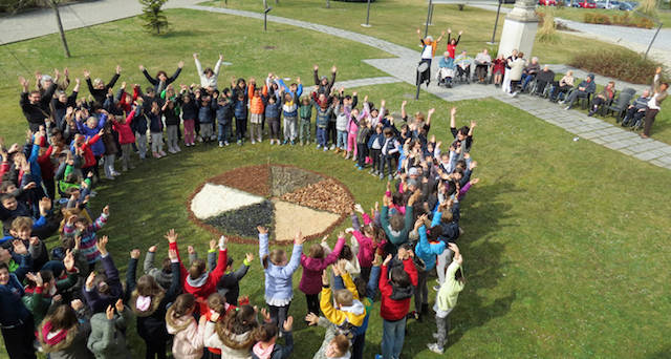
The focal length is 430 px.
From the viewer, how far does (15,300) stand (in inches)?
219

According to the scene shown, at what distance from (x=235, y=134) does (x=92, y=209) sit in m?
5.24

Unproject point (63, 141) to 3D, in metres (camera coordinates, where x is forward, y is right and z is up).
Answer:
(9.75, -6.17, 0.87)

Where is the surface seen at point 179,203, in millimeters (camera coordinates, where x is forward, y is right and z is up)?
(10625, -3846, -583)

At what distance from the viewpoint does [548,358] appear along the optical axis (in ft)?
22.5

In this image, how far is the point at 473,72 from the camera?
67.4 feet

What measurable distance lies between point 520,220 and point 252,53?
672 inches

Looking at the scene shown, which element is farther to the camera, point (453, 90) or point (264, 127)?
point (453, 90)

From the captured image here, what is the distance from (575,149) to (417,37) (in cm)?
1689

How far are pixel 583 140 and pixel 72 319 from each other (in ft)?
50.8

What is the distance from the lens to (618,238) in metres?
9.87

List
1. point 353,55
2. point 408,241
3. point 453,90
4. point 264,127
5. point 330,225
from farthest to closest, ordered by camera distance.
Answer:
point 353,55, point 453,90, point 264,127, point 330,225, point 408,241

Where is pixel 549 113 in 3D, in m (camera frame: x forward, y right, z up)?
(16.91, 8.43, 2.58)

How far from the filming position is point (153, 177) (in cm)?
1162

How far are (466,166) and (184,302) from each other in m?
6.62

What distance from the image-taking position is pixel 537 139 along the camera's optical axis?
14805mm

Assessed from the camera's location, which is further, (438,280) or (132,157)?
(132,157)

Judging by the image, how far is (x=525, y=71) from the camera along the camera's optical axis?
1862 centimetres

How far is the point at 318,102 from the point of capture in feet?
43.5

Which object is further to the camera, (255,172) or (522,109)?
(522,109)

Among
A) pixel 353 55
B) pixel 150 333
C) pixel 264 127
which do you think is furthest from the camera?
pixel 353 55

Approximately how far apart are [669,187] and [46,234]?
1529 centimetres

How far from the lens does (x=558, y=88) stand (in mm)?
17781
